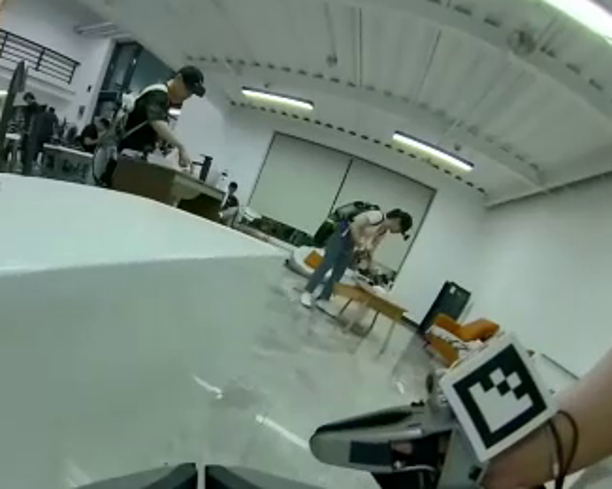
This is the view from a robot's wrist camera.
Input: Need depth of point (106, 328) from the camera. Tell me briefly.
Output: The depth is 22.0 cm.
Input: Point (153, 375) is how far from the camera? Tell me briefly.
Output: That's 35.5 cm.
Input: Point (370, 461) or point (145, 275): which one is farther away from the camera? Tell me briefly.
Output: Looks like point (145, 275).
